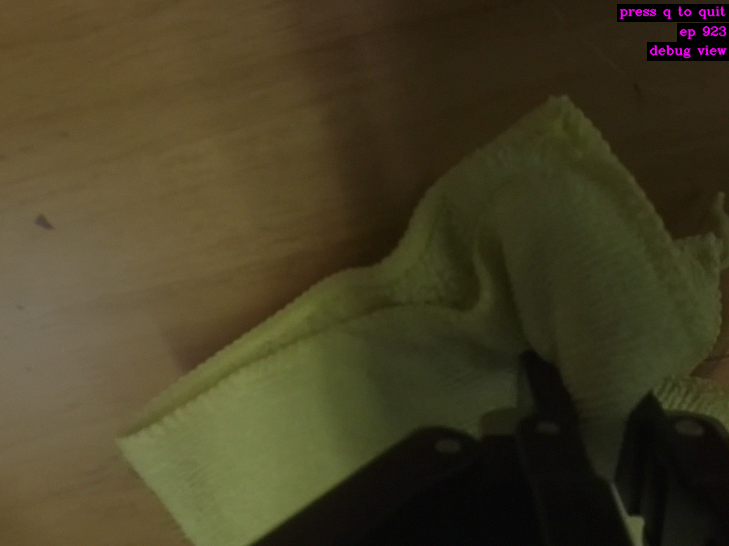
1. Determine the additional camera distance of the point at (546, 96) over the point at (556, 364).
0.025 m
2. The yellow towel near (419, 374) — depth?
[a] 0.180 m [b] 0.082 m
[a] 0.180 m
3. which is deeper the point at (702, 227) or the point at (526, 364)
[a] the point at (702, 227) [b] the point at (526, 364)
[a] the point at (702, 227)
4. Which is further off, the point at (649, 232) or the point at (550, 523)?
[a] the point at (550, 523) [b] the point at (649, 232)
[b] the point at (649, 232)
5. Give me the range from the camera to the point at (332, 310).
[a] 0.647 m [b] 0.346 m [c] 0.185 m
[c] 0.185 m
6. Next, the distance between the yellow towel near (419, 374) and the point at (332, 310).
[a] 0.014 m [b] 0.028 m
[b] 0.028 m
